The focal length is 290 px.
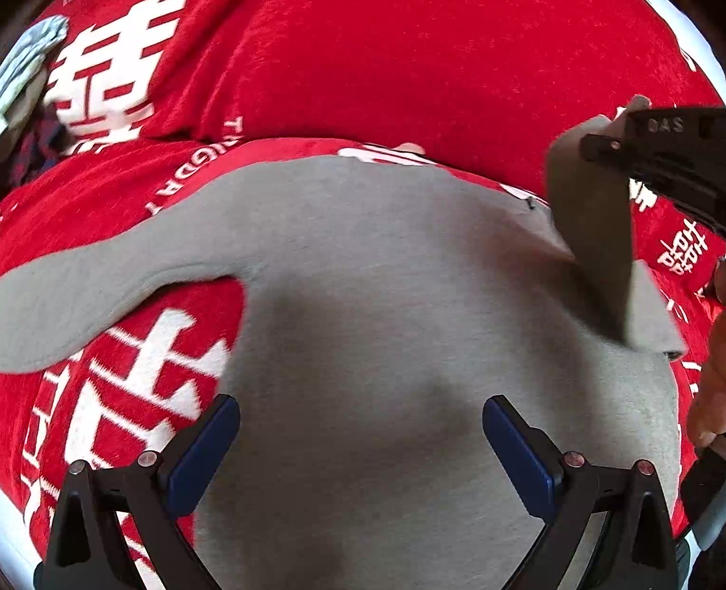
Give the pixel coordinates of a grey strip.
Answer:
(590, 235)

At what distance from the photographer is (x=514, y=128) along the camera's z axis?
0.285 m

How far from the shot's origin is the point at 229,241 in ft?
0.552

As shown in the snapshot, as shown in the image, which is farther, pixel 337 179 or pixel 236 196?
pixel 337 179

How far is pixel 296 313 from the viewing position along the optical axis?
0.494ft

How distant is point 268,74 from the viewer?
272mm

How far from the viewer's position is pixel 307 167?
0.253m

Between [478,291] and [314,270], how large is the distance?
111 millimetres

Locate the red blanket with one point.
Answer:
[405,60]

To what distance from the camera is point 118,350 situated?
0.412ft

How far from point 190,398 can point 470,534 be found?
156 mm

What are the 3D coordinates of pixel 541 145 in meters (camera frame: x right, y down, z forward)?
(0.231, -0.199, 0.292)

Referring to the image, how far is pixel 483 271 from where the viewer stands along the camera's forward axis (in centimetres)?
20.6

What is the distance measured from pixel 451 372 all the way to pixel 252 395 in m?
0.103

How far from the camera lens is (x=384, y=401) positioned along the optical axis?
0.134 meters

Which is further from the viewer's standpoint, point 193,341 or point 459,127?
point 459,127

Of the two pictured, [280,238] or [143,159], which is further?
[143,159]

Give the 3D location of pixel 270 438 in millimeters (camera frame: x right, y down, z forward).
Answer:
(-41, 63, 114)

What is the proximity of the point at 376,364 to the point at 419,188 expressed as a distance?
0.630ft
